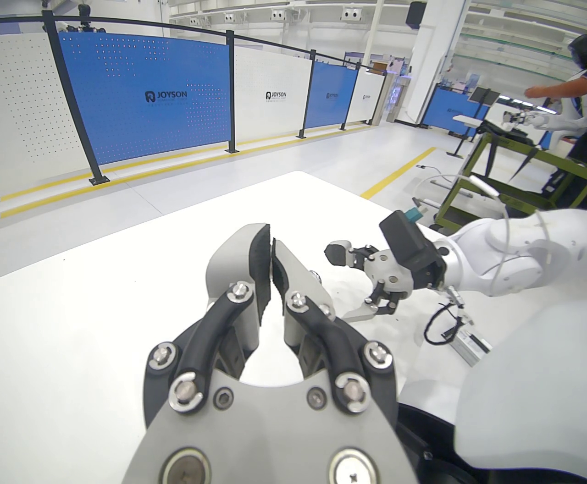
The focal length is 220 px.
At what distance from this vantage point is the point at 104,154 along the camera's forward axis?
70.24 inches

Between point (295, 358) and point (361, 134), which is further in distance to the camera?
point (361, 134)

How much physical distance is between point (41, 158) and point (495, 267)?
2.466m

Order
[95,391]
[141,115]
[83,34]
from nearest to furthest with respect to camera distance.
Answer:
[95,391] → [83,34] → [141,115]

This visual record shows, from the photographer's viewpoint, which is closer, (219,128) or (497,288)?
(497,288)

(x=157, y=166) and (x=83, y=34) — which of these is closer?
(x=83, y=34)

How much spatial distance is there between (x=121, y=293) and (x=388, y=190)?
2646 millimetres

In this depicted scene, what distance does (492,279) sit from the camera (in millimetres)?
271

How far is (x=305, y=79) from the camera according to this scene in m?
3.127

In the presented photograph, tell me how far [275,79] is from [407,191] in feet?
7.068

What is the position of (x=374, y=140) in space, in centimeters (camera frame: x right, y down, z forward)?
(176.5, -191.0, 392.5)

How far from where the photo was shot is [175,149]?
7.314 ft

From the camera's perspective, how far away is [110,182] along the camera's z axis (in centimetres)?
179.2

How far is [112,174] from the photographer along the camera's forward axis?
188.3cm

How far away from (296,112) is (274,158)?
4.190 feet

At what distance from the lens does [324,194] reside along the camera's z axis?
739mm

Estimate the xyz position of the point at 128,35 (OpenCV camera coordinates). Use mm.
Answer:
(-1114, -1565, 1483)

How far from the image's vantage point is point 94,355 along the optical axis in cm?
29.0

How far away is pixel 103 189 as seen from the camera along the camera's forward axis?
5.587 ft

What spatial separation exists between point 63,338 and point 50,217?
1.687m

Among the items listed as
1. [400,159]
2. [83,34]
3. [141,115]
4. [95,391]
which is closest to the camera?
[95,391]

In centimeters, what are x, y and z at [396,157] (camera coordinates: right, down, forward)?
(186.2, -136.4, 335.4)

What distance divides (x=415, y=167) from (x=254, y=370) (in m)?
3.742
